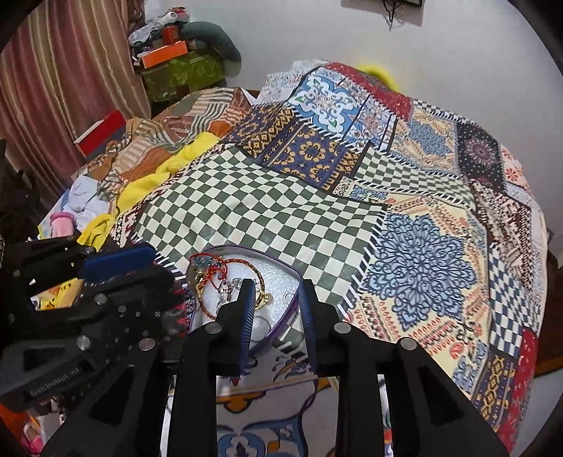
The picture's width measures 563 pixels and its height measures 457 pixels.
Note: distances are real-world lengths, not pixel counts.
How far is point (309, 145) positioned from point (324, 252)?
0.205m

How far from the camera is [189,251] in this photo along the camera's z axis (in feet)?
0.712

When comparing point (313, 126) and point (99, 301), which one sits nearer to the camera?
point (99, 301)

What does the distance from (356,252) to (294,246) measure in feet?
0.197

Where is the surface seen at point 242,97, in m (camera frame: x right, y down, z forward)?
(-0.146, -0.505, 0.726)

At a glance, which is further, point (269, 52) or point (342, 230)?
point (269, 52)

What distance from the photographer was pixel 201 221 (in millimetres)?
226

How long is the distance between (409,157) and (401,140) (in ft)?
0.164

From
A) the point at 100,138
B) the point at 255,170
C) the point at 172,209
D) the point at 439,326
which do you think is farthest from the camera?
the point at 100,138

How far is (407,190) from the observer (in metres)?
0.271

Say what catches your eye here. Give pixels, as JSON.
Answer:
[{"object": "red cord necklace", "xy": [224, 271]}]

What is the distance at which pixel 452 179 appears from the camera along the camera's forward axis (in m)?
0.290

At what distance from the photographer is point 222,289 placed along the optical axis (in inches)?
6.85

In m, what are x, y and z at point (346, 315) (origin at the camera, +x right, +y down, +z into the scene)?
(0.056, 0.073, 0.171)

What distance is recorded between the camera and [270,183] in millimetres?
274

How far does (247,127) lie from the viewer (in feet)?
1.226

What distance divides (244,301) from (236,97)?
33.65 inches

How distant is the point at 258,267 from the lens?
183mm
